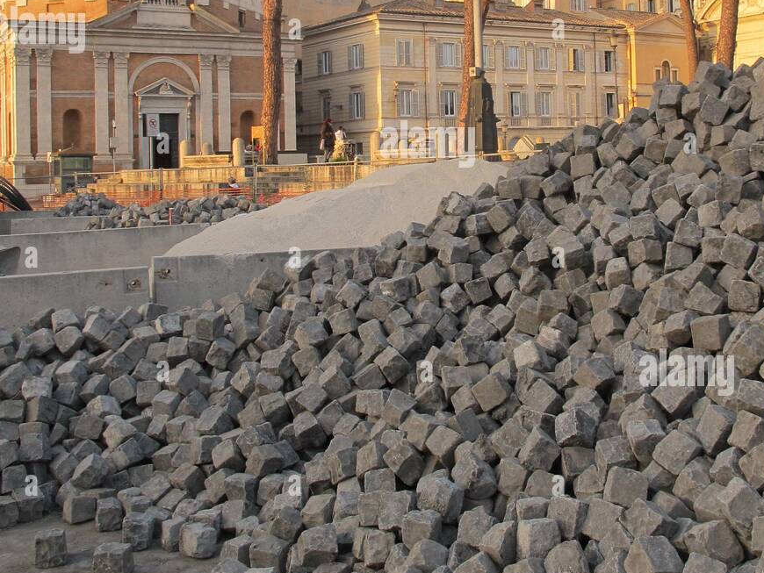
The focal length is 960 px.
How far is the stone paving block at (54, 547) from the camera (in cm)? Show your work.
Opposite edges: (52, 530), (52, 569)
Actual size: about 19.0 cm
Size in pixels = 569 - 530 = 39 px
Distance from the camera = focal length * actual size / size in pixels = 960 * 19.0 / 39 = 467.7 cm
